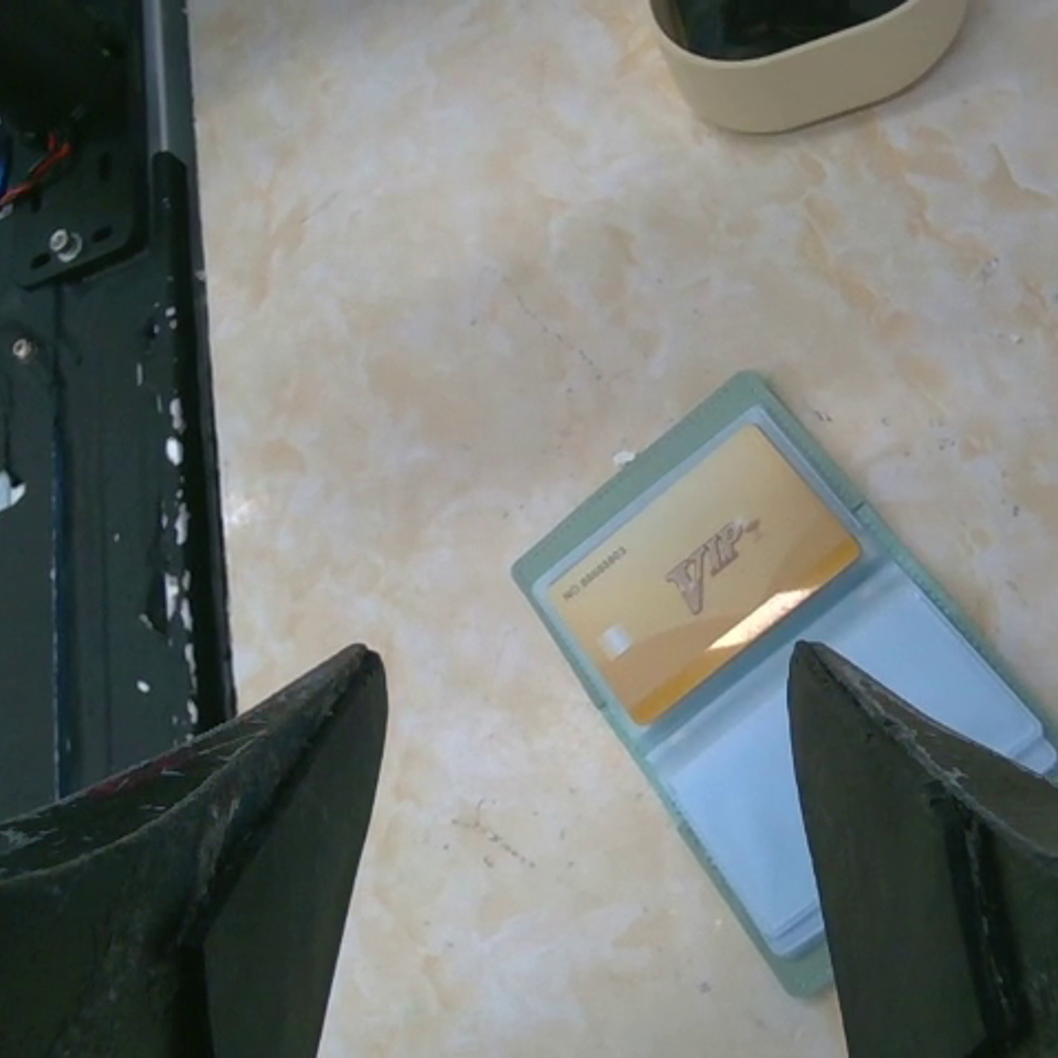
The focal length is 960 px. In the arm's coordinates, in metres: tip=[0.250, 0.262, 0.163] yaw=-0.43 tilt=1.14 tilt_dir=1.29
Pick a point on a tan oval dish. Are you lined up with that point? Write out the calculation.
Tan oval dish: pixel (834, 76)
Going straight down, the gripper lands at: (739, 720)
Offset right in the picture ≈ 0.039 m
Offset up in the picture ≈ 0.201 m
Picture right, in the arm's axes = (cos(yaw), sin(yaw)) = (cos(-0.43), sin(-0.43)) = (0.909, -0.417)
Picture up, in the arm's axes = (-sin(yaw), cos(yaw)) = (0.417, 0.909)
Move = offset right × picture right + offset up × picture up = 0.039 × (0.909, -0.417) + 0.201 × (0.417, 0.909) = (0.119, 0.166) m
New position = tip + move = (0.250, 0.262) + (0.119, 0.166) = (0.369, 0.428) m
Length of the move = √(0.119² + 0.166²) = 0.204 m
Lined up (within 0.02 m)? 0.204 ≥ 0.02, so no
